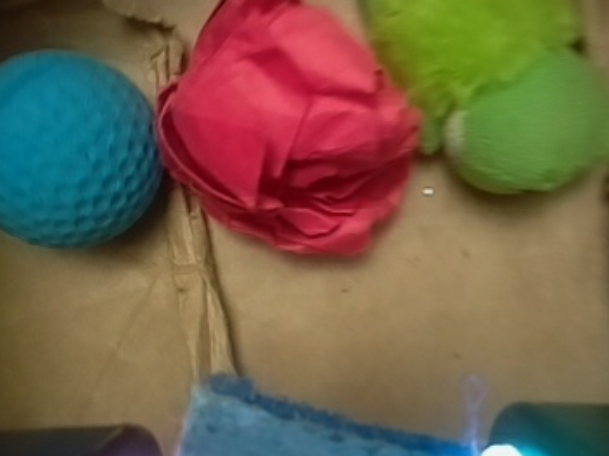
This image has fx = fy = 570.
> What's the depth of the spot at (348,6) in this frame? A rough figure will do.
6 inches
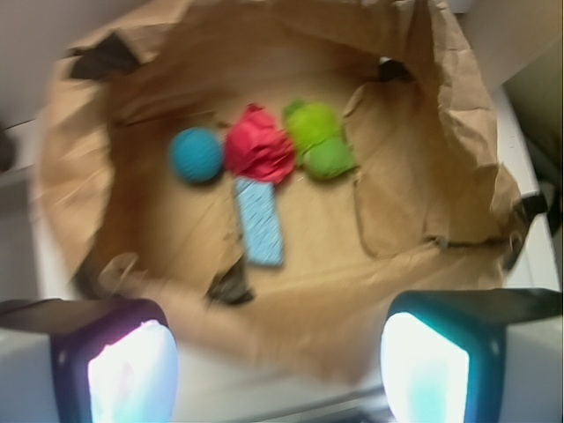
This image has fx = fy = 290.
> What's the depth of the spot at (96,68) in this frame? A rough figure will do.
6 inches
